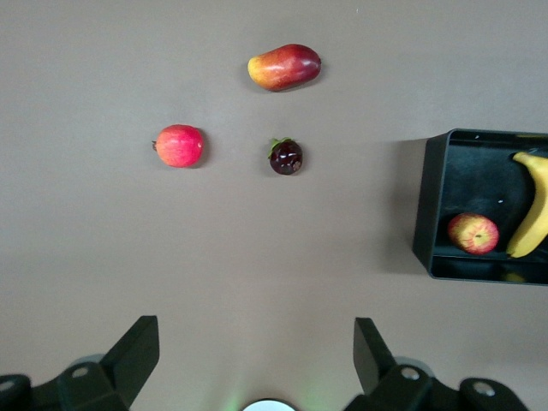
Someone behind the camera has a finger on the dark purple fruit @ (286, 153). Should I tell them to slide it left or right to reach the pink-red round fruit @ (177, 145)?
=> Left.
If a cursor moved straight across the picture from right to left, would it pass the dark purple fruit @ (286, 153) before the pink-red round fruit @ (177, 145)?
=> Yes.
If the banana were knocked straight sideways toward the closer of the photo's left and right edges, which edge would it head for, left or right?
=> Right.
Which way, right or left, should the box @ (471, 173) be pushed, as seen from the camera, to bring it to the middle of the picture?
=> Left.
If I poke the banana on its left side, will it slide toward the centre of the photo?
=> No.
Dragging the apple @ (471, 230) to the right in the image: away from the centre or toward the centre?
=> Away from the centre.
